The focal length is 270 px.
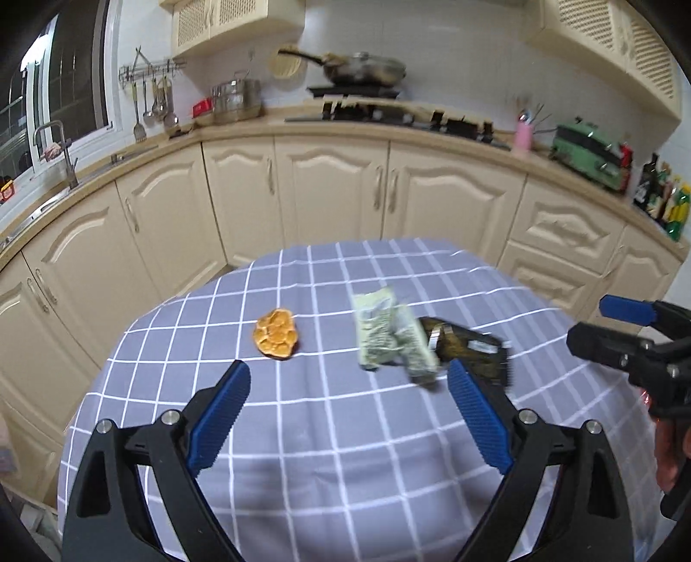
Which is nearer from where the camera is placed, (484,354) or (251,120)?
(484,354)

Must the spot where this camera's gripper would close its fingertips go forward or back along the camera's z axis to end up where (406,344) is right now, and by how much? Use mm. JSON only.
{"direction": "forward", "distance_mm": 51}

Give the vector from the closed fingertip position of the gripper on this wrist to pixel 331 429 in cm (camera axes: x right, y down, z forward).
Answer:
(-1.0, 5.4, 2.3)

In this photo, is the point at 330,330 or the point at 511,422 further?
the point at 330,330

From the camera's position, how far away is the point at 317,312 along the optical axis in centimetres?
23.0

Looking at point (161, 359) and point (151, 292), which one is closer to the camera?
point (161, 359)

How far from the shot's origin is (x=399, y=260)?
0.288m

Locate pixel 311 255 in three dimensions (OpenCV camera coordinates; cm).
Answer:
(-4.0, -3.7, 29.3)

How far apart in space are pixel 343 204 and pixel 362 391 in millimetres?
773

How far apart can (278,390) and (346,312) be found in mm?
90

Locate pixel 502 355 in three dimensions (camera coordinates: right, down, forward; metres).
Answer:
(0.130, 0.055, 0.191)

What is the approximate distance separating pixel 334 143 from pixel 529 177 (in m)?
0.587

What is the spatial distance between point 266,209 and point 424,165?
0.630 m

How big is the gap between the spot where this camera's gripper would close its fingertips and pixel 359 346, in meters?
0.075

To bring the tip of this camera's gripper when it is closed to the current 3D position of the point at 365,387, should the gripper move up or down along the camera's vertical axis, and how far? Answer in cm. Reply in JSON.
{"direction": "down", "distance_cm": 3.4}

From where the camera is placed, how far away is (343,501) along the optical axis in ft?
0.383

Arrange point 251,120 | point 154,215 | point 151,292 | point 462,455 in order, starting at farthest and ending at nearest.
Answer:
point 251,120, point 151,292, point 154,215, point 462,455

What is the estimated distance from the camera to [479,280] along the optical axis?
0.264 meters

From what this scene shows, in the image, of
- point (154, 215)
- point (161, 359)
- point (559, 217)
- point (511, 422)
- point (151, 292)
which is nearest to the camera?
point (511, 422)

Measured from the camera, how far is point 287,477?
4.99 inches

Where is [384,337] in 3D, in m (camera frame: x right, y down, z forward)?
(0.027, 0.036, 0.192)

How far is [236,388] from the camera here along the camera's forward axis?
93 millimetres

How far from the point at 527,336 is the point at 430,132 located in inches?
25.72

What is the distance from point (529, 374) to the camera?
17.6 cm

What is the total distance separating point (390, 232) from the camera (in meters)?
0.862

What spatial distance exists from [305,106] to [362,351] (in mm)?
1420

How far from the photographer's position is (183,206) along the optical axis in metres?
0.933
